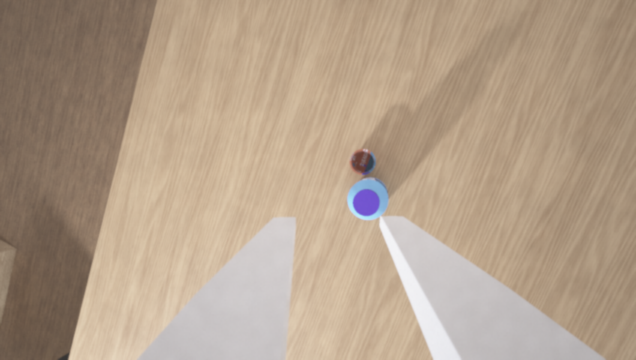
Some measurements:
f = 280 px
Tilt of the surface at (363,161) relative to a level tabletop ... 0 degrees
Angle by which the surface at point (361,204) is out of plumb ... 90 degrees
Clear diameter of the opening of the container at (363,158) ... 1.2 inches
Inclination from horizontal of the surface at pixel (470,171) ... 0 degrees
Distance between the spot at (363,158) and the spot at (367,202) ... 4.4 inches
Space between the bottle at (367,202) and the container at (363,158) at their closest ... 0.2 inches
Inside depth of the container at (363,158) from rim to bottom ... 1.1 inches
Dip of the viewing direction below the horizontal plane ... 76 degrees
